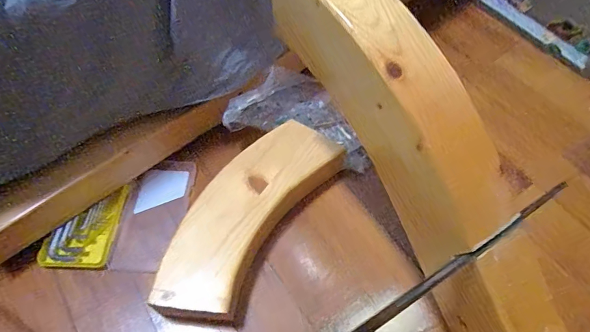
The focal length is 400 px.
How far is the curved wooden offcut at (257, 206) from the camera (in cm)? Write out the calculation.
Edges: (310, 127), (172, 317)
True span ~ 35.3 cm
Span in pixels = sqrt((310 - 172)**2 + (317 - 127)**2) = 235 px
Depth = focal length * true span / span in pixels = 400 * 35.3 / 235 = 60.1 cm
